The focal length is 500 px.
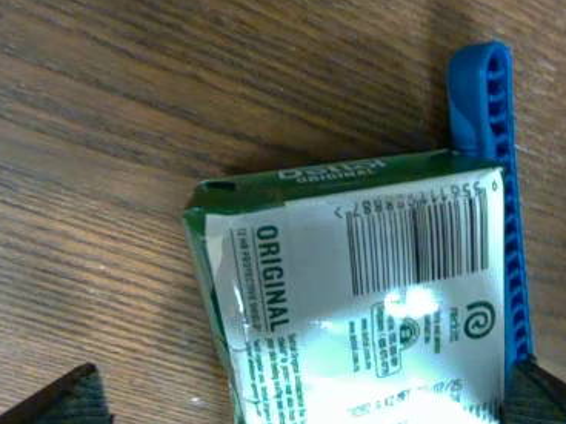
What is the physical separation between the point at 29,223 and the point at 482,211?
8.7 cm

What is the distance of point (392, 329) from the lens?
85 millimetres

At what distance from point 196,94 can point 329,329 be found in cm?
5.3

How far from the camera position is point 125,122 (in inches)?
3.98

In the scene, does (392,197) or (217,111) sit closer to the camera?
(392,197)

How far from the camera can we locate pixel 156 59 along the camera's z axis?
0.325ft

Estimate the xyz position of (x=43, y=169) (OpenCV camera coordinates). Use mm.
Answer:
(-47, -8, 101)

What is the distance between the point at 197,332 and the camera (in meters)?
0.113

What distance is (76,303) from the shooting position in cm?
10.8

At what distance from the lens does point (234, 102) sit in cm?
10.3

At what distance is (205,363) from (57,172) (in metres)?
0.052

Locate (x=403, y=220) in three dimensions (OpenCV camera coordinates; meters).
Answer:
(0.020, 0.001, 0.081)

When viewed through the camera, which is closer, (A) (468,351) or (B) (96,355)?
(A) (468,351)

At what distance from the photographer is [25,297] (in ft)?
0.350

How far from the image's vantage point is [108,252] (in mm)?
107

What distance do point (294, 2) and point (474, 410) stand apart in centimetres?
8.7

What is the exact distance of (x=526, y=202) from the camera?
0.116m

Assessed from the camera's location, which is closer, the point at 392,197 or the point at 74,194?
the point at 392,197

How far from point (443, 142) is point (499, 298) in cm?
3.8

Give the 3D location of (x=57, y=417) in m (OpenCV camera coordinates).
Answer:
(-0.035, 0.032, 0.079)

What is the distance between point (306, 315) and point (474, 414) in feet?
0.132
